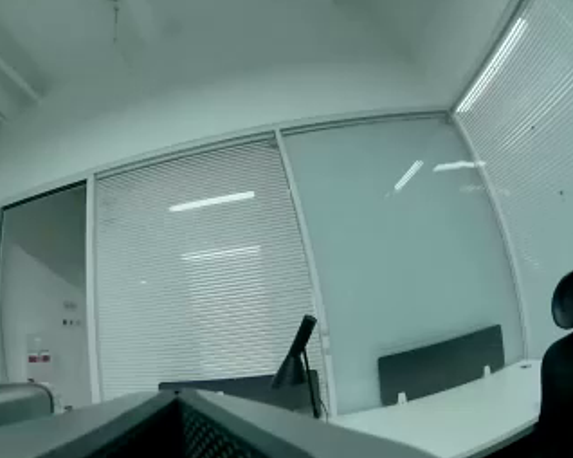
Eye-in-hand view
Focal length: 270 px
Can you tell how far point x=193, y=85 is from the camera? Use m. Number only. Answer: 1.80
How far from the camera would you say point x=206, y=193 is? Use m. Number only. Answer: 1.55
From the camera, how far is point x=17, y=359? Use m. Number only. Answer: 1.30
Camera-to-point x=409, y=238 range? Use m. Number only. Answer: 1.55
What is the distance between the camera and point x=40, y=251? Use m. Number only. Answer: 1.48
